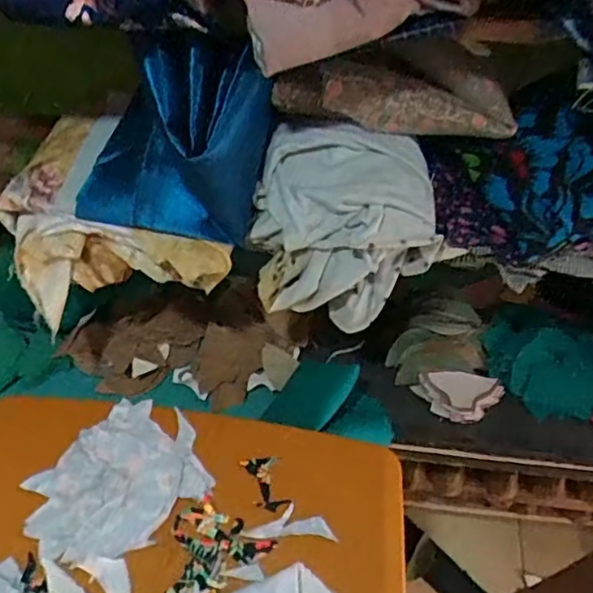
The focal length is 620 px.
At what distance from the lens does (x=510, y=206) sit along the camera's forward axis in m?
0.610

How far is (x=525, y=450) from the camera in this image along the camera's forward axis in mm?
775

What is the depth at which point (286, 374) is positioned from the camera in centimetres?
82.8

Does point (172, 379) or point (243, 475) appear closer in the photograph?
point (243, 475)

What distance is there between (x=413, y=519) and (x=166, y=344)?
0.690 metres

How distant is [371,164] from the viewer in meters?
0.618

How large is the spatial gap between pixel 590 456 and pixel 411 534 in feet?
1.911

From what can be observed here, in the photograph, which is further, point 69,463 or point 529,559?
point 529,559

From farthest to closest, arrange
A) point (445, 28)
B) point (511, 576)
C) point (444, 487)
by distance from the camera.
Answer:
point (511, 576), point (444, 487), point (445, 28)

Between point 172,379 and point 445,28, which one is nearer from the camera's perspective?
point 445,28

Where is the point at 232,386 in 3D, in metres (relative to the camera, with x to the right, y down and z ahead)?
(-0.085, 0.120, 0.825)

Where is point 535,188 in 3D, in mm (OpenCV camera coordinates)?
(236, -106, 610)

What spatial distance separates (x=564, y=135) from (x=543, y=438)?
1.231 feet

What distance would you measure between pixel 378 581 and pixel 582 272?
1.210ft

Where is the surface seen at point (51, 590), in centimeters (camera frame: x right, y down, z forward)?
(-22.0, 26.4, 55.4)

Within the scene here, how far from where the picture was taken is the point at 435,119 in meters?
0.634

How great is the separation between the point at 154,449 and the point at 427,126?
0.442 meters

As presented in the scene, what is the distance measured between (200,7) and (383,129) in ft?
0.713

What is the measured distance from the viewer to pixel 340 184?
0.600 metres

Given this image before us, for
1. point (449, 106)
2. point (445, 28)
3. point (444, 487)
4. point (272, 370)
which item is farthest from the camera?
point (444, 487)

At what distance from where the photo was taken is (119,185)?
63.5cm

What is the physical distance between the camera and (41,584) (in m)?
0.561

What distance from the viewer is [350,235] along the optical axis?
0.612 m
